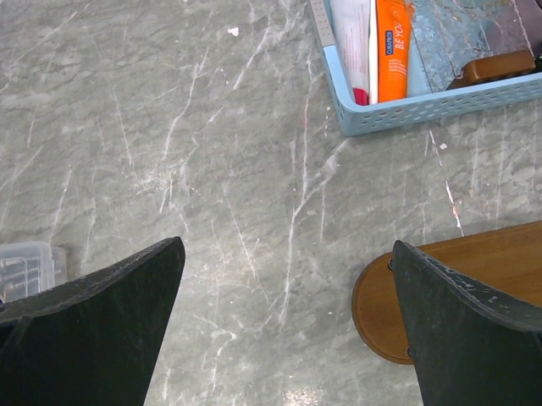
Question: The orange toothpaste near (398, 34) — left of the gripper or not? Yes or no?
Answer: No.

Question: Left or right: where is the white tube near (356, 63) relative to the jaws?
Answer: Should be right.

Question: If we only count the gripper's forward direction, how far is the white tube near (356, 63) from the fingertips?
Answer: About 26.4 cm, forward only.

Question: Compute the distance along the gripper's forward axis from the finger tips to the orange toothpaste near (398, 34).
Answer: Roughly 30.0 cm ahead of the tips.

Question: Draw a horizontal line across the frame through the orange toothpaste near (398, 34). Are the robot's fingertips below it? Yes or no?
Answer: Yes.

